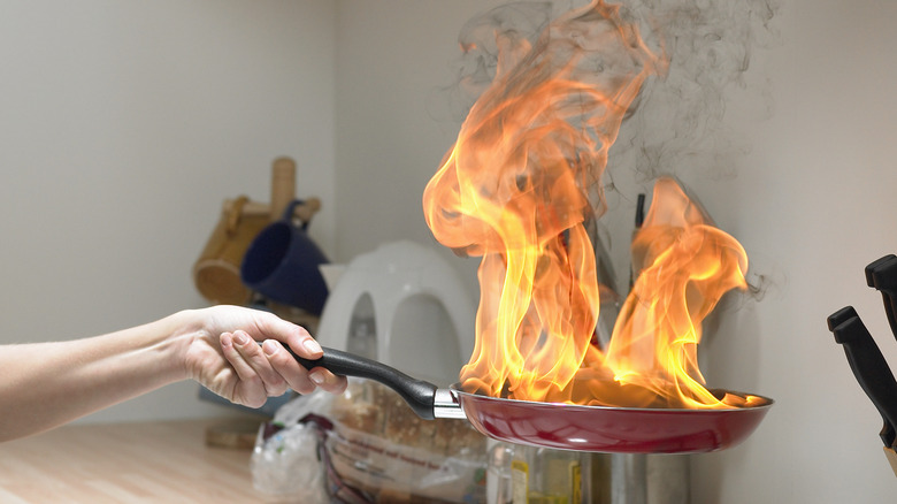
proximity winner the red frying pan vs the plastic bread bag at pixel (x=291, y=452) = red frying pan
